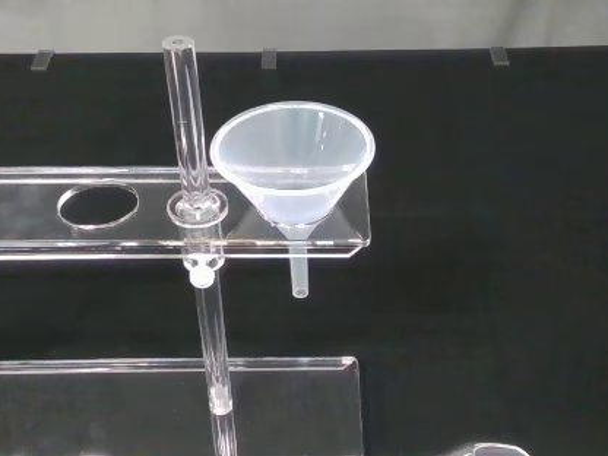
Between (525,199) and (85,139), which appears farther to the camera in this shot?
(85,139)

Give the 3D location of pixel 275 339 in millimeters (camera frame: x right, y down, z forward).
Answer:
(-22, 87, 691)

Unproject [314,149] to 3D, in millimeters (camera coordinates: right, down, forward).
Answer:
(7, -46, 529)

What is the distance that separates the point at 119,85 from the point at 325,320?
0.44m

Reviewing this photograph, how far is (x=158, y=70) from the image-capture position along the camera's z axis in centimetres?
103.1

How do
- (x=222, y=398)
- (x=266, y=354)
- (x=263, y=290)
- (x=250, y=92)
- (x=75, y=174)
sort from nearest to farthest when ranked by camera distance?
1. (x=75, y=174)
2. (x=222, y=398)
3. (x=266, y=354)
4. (x=263, y=290)
5. (x=250, y=92)

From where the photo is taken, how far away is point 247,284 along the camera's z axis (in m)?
0.74

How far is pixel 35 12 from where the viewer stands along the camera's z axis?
1.27 meters

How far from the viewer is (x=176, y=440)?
2.012ft

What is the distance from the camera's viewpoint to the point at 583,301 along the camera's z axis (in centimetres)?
72.1

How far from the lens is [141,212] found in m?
0.52

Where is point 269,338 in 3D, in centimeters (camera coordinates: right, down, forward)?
(-2.7, 8.6, 69.2)

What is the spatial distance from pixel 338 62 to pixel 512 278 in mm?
409

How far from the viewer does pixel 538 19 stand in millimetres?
1276

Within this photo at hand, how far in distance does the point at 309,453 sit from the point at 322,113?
0.23 meters

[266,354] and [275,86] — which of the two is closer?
[266,354]

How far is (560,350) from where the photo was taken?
0.68 meters

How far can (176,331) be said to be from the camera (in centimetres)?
69.9

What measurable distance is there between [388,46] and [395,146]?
424mm

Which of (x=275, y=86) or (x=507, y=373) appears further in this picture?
(x=275, y=86)

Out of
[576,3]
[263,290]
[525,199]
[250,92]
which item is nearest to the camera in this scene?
[263,290]

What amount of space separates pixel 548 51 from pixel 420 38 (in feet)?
0.87

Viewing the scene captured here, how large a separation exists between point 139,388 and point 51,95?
452 millimetres
